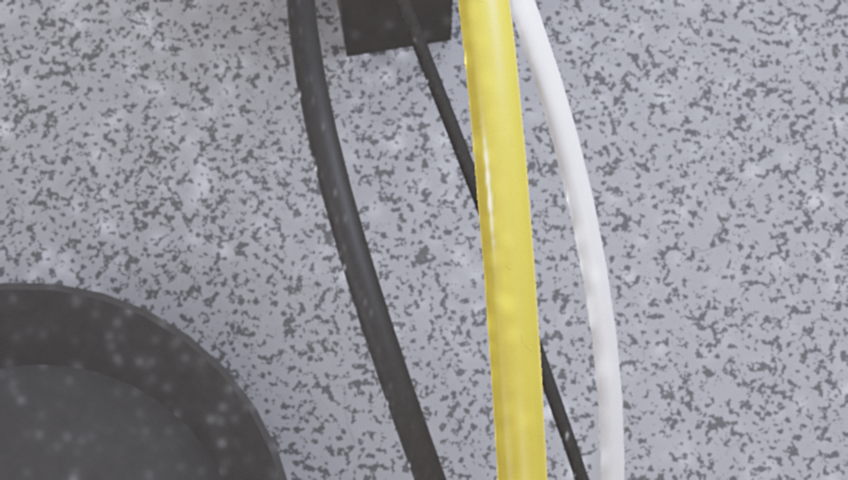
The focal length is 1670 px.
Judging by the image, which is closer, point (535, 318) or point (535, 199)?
point (535, 318)

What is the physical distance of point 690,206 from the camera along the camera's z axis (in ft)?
2.523

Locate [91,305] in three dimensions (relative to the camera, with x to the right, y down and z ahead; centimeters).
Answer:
(-14.2, 2.8, 71.3)

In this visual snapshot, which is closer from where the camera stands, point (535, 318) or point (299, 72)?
point (535, 318)

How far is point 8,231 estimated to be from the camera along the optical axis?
2.511 feet

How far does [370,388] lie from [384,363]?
0.269 m

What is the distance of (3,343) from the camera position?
733mm

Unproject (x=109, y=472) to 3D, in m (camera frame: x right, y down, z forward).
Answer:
(-0.138, 0.102, 0.730)

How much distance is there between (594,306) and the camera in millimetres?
539

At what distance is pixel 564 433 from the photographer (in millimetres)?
516

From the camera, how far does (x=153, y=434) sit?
0.735 m

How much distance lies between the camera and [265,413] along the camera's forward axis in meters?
0.741

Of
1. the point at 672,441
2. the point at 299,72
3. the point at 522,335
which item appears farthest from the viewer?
the point at 672,441

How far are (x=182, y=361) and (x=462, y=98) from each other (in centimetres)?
18.4

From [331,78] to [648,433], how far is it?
0.726 feet

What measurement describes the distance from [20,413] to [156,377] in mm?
64

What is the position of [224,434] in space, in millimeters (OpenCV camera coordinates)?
(-86, 84, 717)

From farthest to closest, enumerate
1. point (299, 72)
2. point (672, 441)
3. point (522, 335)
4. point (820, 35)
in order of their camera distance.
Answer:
point (820, 35) > point (672, 441) > point (299, 72) > point (522, 335)

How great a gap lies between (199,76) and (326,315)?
0.132 metres

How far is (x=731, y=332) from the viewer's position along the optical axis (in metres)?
0.752

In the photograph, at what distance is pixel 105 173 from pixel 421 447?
33.9 cm

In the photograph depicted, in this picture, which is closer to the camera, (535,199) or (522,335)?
(522,335)

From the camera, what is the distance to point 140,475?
2.393 feet
